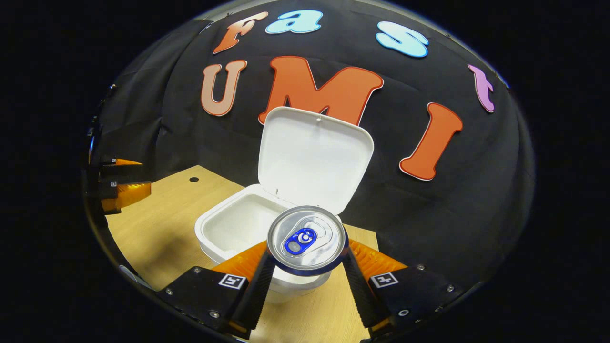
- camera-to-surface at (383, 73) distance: 0.289 meters.
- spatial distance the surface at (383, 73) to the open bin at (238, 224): 0.558 meters.
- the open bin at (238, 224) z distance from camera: 0.275 meters.
